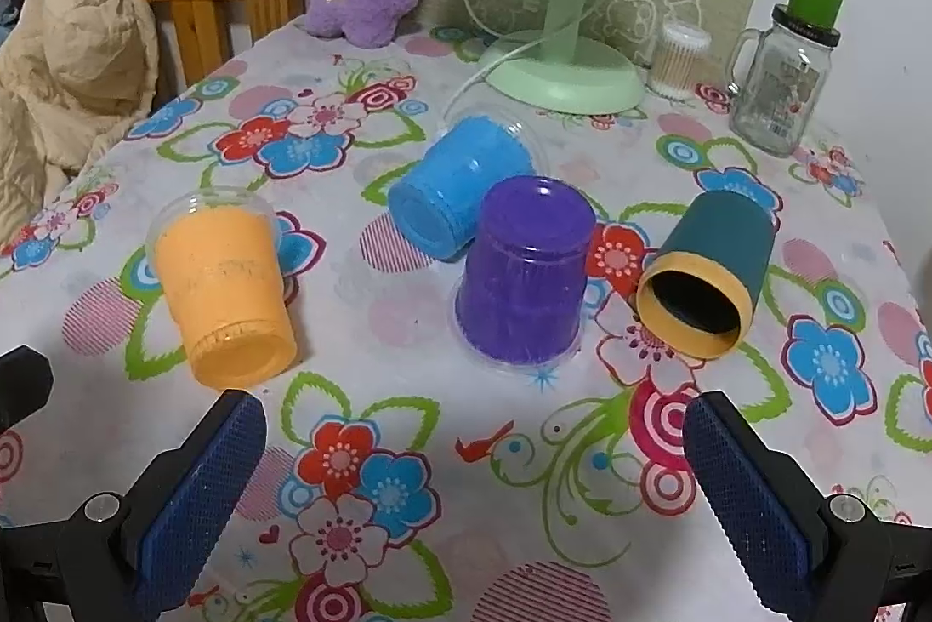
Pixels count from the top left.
Operator: To line the orange cup @ [210, 244] up horizontally with the purple cup @ [521, 290] in the image, which way should it not slide, left or right?
Robot: left
Operator: Suppose the orange cup @ [210, 244] stays put and the blue cup @ [436, 198] is blown away from it. Would the blue cup @ [436, 198] drift to the right in the photo?
Robot: yes
